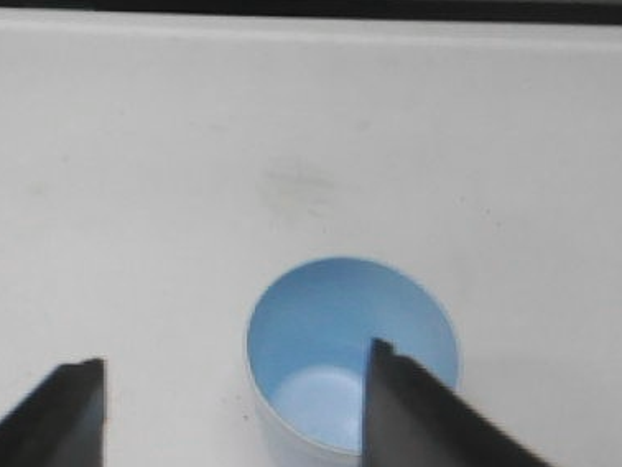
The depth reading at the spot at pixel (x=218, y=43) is 47.2 centimeters.
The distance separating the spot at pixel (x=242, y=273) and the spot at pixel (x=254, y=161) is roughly 6.9 centimeters.
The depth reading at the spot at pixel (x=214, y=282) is 38.5 centimeters.
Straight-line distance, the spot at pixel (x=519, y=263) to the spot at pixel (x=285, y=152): 13.1 centimeters.
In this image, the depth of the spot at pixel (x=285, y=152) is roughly 43.2 centimeters.
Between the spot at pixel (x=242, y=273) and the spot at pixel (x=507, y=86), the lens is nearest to the spot at pixel (x=242, y=273).
